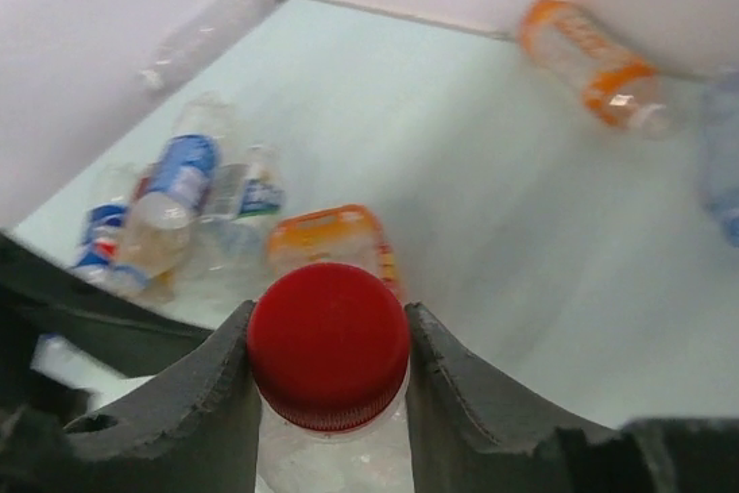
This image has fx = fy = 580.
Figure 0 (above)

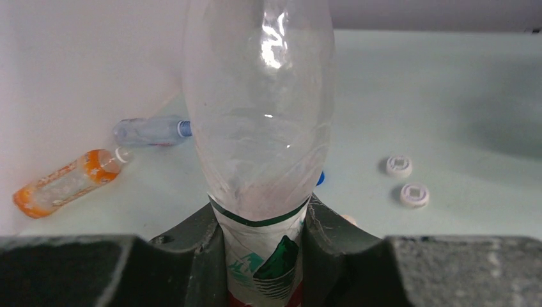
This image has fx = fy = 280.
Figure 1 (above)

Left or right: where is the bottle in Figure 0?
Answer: right
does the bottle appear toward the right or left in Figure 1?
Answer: left
